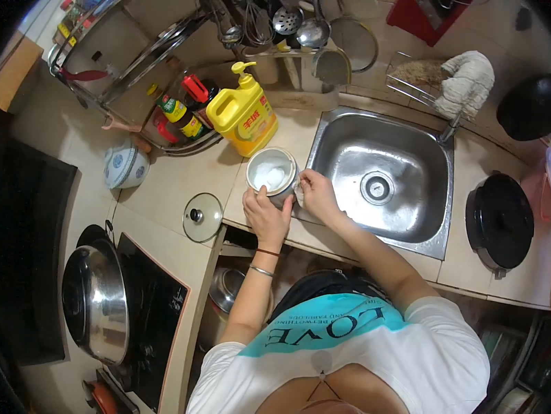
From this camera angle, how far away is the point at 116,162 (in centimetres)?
59.0

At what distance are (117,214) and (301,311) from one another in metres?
0.878

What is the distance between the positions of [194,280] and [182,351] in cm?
26.3

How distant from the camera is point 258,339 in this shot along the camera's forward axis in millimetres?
278

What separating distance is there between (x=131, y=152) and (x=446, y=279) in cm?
102.5

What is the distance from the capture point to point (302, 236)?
19.86 inches

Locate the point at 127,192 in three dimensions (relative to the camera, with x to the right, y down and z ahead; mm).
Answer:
(-652, -69, 759)

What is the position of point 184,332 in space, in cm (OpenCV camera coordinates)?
(-28.9, 38.8, 53.1)

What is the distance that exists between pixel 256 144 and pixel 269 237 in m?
0.260

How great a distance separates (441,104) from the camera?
0.208m

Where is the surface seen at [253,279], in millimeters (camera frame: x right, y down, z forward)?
(-46, 152, 424)

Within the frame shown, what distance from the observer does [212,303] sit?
108.7 cm

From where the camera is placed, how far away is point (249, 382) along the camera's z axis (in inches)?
7.29

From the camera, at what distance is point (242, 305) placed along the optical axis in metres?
0.396

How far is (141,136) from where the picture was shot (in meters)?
0.573

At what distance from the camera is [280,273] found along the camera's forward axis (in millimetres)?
1430

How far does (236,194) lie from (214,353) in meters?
0.425
